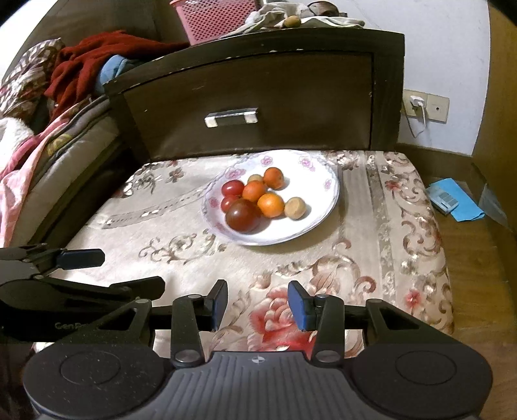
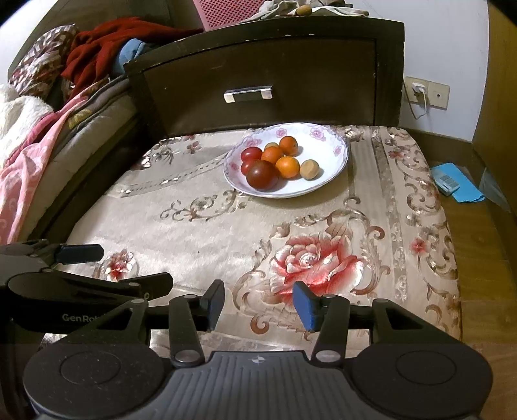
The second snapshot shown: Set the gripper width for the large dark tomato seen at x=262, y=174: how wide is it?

4.0 cm.

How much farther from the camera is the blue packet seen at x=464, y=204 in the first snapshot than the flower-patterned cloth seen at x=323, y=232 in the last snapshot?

31.1 cm.

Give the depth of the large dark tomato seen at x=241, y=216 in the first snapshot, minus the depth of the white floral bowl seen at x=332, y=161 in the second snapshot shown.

-4.5 cm.

